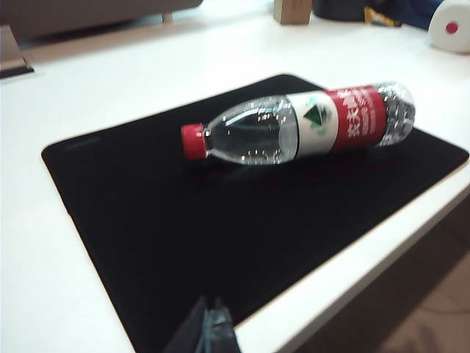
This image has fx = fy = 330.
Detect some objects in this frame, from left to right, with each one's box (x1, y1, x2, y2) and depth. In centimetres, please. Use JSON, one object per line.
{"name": "black desk mat", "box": [43, 75, 469, 352], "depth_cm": 26.0}
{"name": "plastic water bottle", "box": [181, 82, 415, 165], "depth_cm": 28.6}
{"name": "yellow snack packet", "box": [364, 7, 402, 27], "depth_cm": 72.9}

